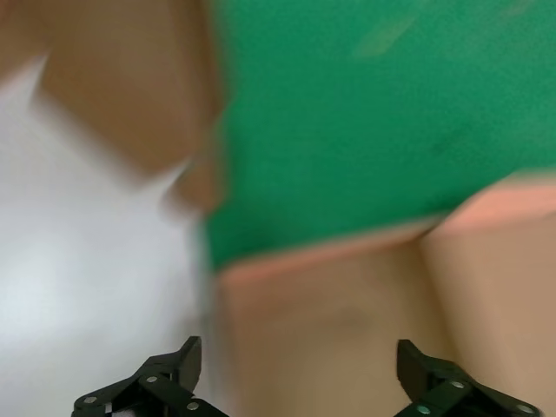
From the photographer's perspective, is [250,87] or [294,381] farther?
[250,87]

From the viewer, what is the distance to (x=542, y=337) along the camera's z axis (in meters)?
0.298

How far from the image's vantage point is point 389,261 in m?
0.299

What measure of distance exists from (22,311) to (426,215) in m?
0.338

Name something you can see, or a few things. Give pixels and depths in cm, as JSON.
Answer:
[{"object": "brown box wall", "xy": [347, 296], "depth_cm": 28.3}]

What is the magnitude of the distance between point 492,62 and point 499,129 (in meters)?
0.085

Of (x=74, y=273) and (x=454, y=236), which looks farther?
(x=454, y=236)

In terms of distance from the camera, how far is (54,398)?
229 millimetres

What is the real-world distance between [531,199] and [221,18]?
1.098ft

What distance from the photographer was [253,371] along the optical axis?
10.05 inches

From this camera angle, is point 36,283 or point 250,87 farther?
point 250,87

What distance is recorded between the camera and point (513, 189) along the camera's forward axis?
269 millimetres

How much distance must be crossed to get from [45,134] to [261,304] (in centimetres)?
22.5

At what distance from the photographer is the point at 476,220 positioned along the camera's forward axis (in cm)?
30.5

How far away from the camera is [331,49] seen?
35.3 centimetres

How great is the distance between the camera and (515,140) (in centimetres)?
36.0

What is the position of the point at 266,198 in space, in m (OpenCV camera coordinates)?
(-0.012, -0.011, 0.298)

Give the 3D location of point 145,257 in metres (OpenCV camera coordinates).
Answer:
(-0.105, 0.037, 0.265)
